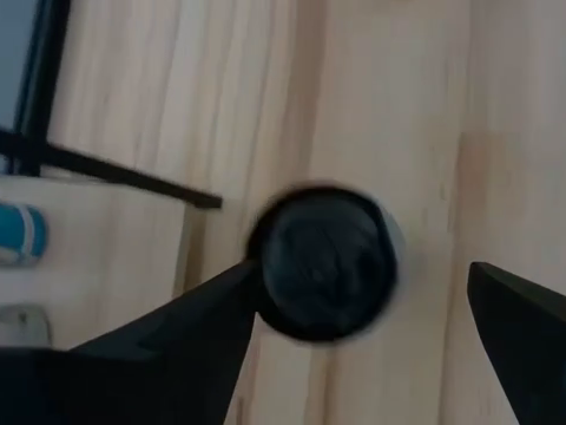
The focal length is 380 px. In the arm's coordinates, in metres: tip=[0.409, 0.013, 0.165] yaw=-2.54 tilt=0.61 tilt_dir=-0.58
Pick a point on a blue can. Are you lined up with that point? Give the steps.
Blue can: at (1, 229)
Going straight down, the gripper lands at: (413, 292)
Gap right in the picture ≈ -0.275 m
Gap up in the picture ≈ 0.042 m
Picture right, in the arm's axes = (cos(yaw), sin(yaw)) = (cos(-2.54), sin(-2.54)) = (-0.824, -0.566)
Picture up, in the arm's axes = (-sin(yaw), cos(yaw)) = (0.566, -0.824)
Move = gap right × picture right + gap up × picture up = -0.275 × (-0.824, -0.566) + 0.042 × (0.566, -0.824) = (0.250, 0.121) m
Target = tip + move = (0.409, 0.013) + (0.250, 0.121) = (0.659, 0.134) m
Distance to move = √(0.250² + 0.121²) = 0.278 m
Lined up (within 0.02 m)? 0.278 ≥ 0.02, so no
